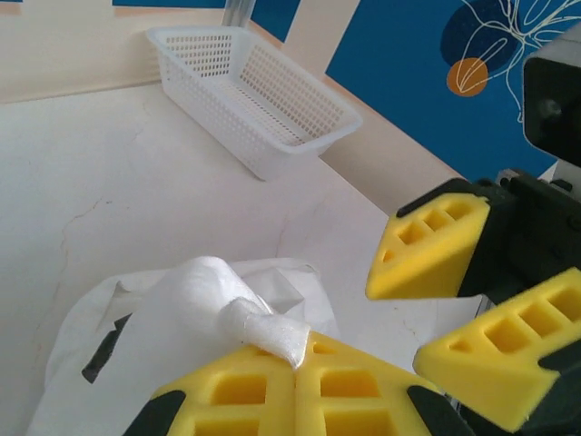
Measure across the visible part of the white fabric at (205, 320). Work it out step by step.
Physical size ≈ 32.1 cm
Opposite edges: (46, 383), (318, 277)
Size in the image = √((318 - 46)² + (383 - 277)²) = 292 px
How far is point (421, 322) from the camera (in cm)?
53.3
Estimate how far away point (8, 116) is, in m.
0.487
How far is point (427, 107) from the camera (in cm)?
62.3
